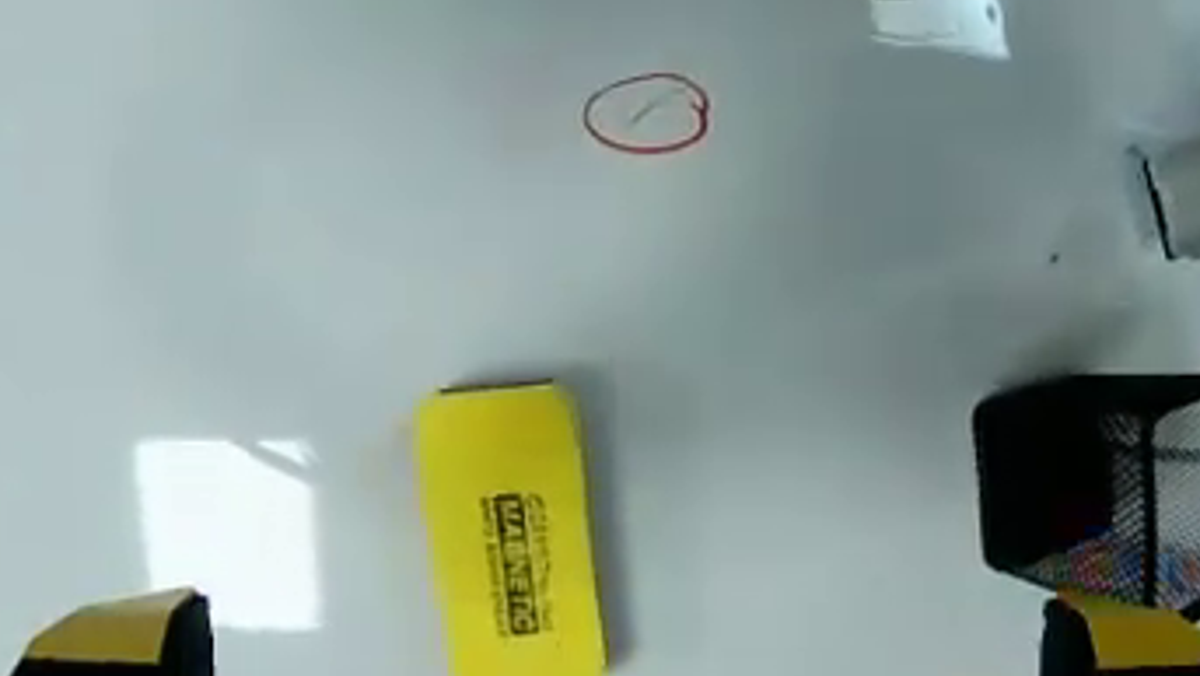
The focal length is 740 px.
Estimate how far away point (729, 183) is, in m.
0.259
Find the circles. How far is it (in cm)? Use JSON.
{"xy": [645, 117], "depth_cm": 25.7}
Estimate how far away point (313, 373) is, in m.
0.232
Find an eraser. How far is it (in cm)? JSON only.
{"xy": [509, 548], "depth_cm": 21.0}
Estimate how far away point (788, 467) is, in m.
0.252
